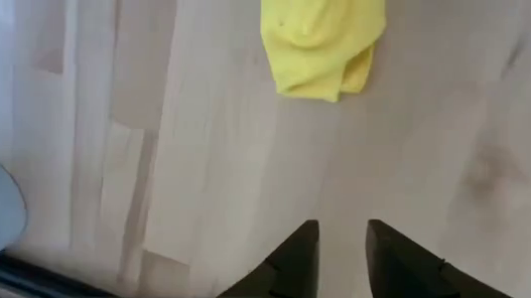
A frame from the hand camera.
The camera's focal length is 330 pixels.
For the fingers to line up with the yellow cloth at pixel (320, 33), the hand should shift 0.4 cm left.
Measured along the approach axis, the fingertips are short of the yellow cloth at pixel (320, 33) by 13.3 cm.
Aligning the fingers with the yellow cloth at pixel (320, 33), as seen in the wrist camera, takes a vertical move of 7.5 cm up.
